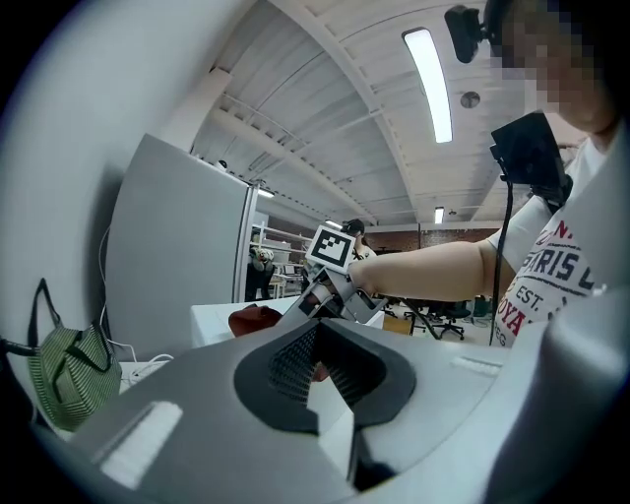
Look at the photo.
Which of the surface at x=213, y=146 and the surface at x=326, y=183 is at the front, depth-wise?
the surface at x=213, y=146

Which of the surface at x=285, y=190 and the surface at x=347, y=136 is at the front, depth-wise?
the surface at x=347, y=136

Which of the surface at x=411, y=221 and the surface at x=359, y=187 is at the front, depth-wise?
the surface at x=359, y=187

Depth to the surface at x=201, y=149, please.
6.4 ft

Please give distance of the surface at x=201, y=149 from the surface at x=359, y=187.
10.9 ft

